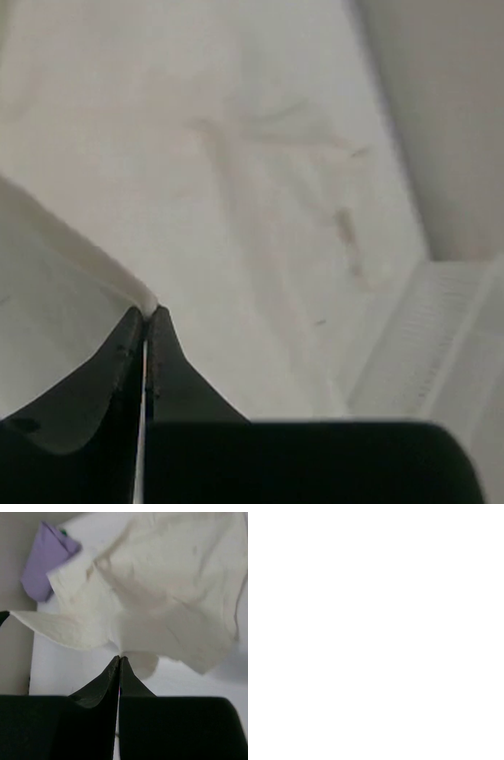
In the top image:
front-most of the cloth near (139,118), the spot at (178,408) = the spot at (178,408)
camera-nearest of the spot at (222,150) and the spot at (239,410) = the spot at (222,150)
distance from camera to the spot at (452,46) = 57.4 cm
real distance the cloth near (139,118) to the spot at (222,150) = 9.0 cm
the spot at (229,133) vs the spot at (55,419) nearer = the spot at (55,419)
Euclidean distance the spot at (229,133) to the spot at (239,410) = 27.9 cm
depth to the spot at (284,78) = 48.8 cm
